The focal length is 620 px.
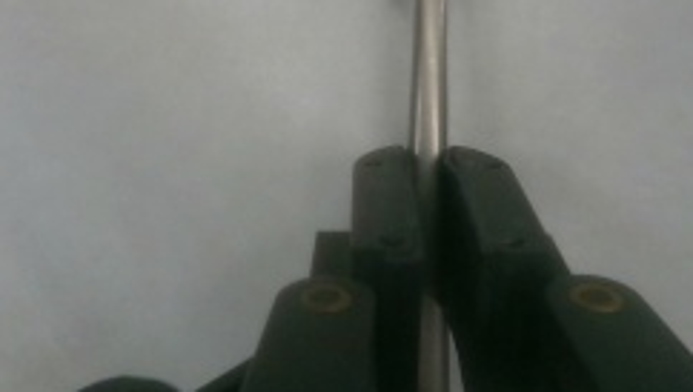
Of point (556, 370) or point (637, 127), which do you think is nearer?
point (556, 370)

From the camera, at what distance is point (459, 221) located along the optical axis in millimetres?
83

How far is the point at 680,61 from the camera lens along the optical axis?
0.383 ft

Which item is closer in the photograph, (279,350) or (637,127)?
(279,350)

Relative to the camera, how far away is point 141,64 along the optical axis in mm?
121

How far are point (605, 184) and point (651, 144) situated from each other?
1.2 centimetres

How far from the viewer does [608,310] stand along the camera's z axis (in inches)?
2.61

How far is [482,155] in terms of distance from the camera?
9.4cm

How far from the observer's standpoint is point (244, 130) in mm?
122

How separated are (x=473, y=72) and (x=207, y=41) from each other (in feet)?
0.171

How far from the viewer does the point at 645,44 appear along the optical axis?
0.383 feet

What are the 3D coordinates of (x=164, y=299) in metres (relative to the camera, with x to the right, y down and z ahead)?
(-0.036, 0.020, 0.125)

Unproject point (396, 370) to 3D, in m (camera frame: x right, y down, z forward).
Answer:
(0.006, 0.020, 0.074)

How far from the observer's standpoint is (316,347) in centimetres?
6.2

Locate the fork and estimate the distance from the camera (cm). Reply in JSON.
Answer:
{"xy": [428, 27], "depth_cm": 10.7}

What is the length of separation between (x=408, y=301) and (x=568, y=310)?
0.059 feet

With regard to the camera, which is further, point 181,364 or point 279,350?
point 181,364

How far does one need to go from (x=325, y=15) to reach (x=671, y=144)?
0.072m
